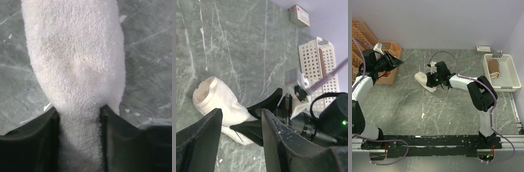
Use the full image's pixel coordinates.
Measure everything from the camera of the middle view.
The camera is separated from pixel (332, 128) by 30.8 centimeters.
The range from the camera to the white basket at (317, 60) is 69.5 centimeters.
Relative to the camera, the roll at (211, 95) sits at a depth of 31.3 centimeters.
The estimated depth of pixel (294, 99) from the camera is 30.9 centimeters.
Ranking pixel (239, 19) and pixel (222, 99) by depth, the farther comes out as pixel (239, 19).
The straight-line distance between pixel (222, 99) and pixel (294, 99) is 12.8 centimeters.
